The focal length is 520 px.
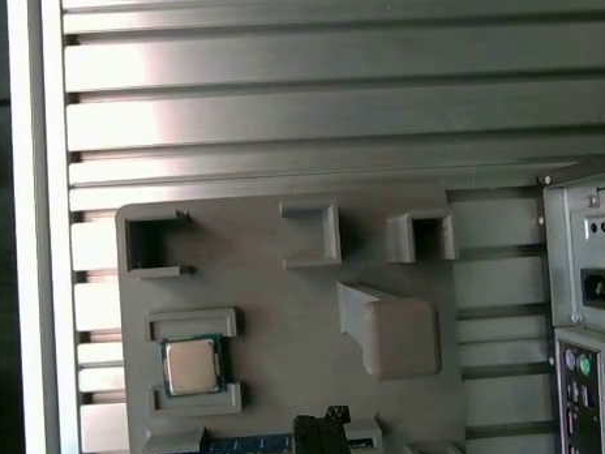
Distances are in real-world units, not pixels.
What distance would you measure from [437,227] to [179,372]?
18.3 centimetres

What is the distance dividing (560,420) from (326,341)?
6.58 inches

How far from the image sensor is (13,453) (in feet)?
3.709

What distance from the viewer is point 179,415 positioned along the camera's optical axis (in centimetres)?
31.8

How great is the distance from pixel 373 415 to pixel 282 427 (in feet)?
0.197

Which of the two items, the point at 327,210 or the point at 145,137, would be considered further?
the point at 145,137

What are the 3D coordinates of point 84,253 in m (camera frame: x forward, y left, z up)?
(0.338, 0.145, -0.018)

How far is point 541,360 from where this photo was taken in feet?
1.151

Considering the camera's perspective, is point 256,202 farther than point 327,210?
Yes

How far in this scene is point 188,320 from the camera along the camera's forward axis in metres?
0.324

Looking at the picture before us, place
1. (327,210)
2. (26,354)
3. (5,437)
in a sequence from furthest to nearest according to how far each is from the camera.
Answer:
(5,437), (26,354), (327,210)

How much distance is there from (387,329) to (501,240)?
18.7cm

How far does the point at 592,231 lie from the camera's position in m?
0.320

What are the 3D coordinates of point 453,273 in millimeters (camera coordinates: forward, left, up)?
(348, -100, -31)

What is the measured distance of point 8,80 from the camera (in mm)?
1190

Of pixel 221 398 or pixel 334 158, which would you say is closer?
pixel 221 398

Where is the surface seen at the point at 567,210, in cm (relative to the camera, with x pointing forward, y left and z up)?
(34.3, -17.4, 1.1)

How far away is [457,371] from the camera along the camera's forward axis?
0.342m

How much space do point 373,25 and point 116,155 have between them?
0.196 metres

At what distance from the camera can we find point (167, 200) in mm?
344

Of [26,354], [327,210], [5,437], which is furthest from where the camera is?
[5,437]

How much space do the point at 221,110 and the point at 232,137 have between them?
0.020 metres

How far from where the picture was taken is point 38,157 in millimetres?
341
